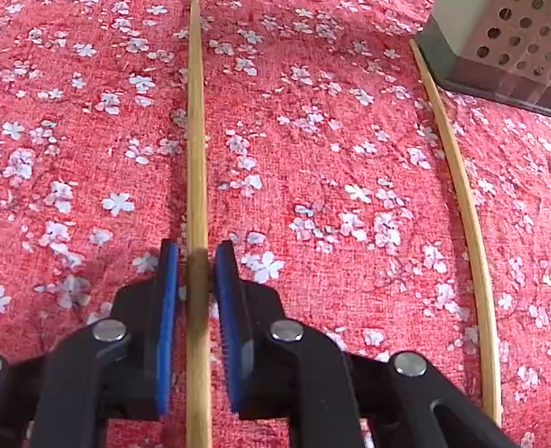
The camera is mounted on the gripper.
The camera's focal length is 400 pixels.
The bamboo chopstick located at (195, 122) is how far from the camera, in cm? roughly 15.9 cm
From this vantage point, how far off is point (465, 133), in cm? roughly 20.8 cm
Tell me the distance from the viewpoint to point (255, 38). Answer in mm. roughly 206 mm
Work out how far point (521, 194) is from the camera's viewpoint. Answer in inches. roughly 7.6 in
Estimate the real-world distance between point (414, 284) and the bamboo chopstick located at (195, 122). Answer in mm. roughly 110 mm
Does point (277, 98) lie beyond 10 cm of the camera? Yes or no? yes
